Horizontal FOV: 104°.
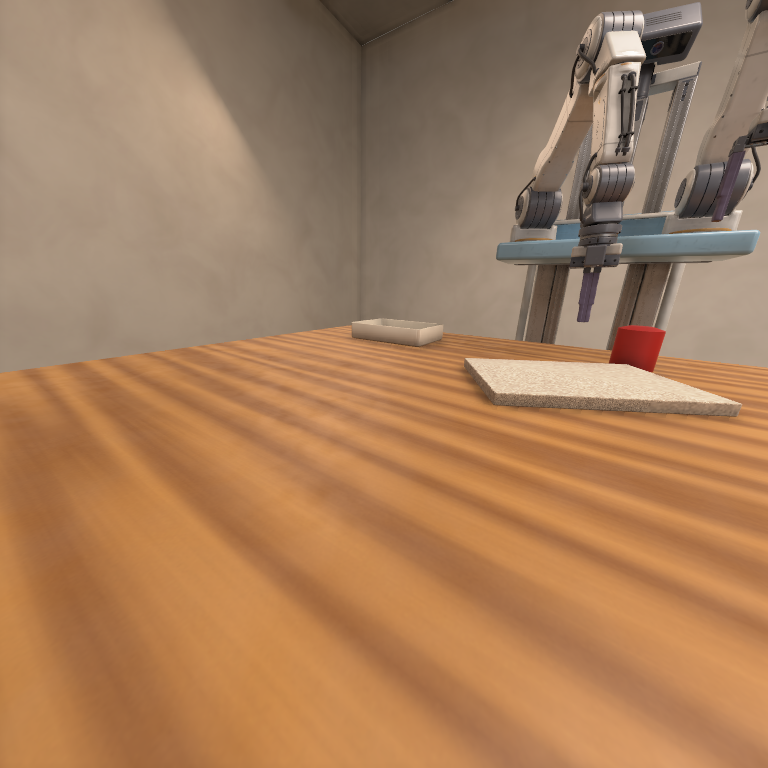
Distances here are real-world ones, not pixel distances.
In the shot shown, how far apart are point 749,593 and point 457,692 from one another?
0.16 metres

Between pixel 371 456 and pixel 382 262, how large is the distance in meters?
3.53

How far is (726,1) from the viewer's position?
1.78 m

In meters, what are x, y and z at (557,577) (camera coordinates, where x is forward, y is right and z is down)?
(0.156, 0.091, 0.101)

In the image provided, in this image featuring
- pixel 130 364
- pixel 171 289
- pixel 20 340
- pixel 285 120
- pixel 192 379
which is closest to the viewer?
pixel 192 379

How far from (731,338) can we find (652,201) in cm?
209.6

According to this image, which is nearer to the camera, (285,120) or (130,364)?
(130,364)

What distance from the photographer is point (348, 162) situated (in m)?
3.15

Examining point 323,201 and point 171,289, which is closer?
point 171,289

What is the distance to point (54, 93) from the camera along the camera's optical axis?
1.47 meters

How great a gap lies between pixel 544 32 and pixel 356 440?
355.9 cm

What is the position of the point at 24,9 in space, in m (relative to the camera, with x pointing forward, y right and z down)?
(1.351, -1.635, -1.704)

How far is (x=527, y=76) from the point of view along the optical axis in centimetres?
235.6

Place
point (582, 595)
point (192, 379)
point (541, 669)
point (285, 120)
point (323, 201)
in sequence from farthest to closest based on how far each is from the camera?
point (323, 201) → point (285, 120) → point (192, 379) → point (582, 595) → point (541, 669)

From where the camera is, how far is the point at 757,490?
0.23 meters

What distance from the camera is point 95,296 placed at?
5.668ft

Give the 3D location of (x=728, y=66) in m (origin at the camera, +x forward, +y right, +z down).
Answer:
(1.829, 2.121, -1.955)

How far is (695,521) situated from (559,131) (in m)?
0.90

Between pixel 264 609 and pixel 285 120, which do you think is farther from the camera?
pixel 285 120

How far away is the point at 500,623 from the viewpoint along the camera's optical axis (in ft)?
0.44

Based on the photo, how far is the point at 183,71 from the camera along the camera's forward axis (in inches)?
73.45

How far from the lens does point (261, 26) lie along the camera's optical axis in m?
2.19

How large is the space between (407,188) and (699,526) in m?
3.60
